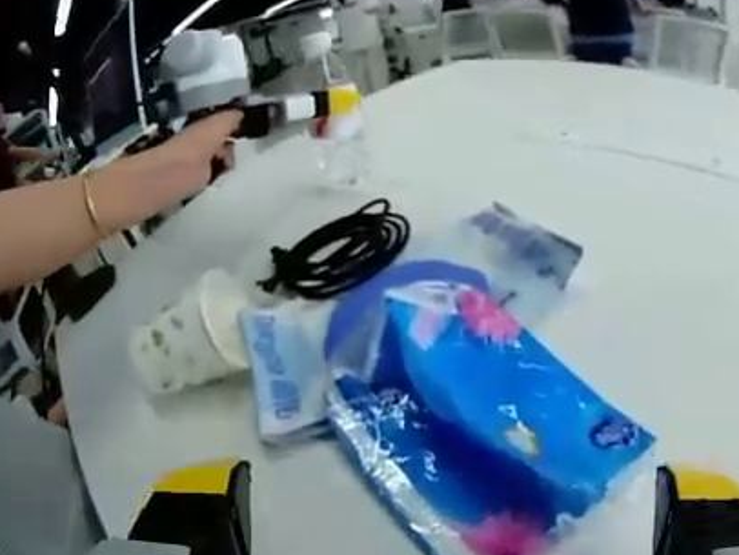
between the point at x=326, y=408 and the point at x=601, y=175 which is further from camera the point at x=601, y=175
Report the depth value at the point at x=212, y=8. ~157.4 in
What distance separates the point at x=359, y=137 from the camera? ~15.6 in
Check if the point at x=650, y=484 is closer to camera than the point at x=670, y=290. (Y/N) Y
